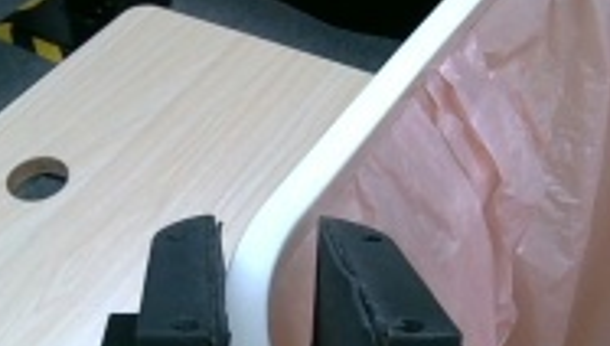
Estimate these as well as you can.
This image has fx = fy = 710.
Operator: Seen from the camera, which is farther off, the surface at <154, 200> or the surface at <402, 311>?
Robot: the surface at <154, 200>
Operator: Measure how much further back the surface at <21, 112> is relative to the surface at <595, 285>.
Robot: 38.4 centimeters
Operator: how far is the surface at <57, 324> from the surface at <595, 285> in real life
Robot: 34.4 centimeters
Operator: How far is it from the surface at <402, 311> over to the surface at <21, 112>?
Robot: 57.9 centimeters
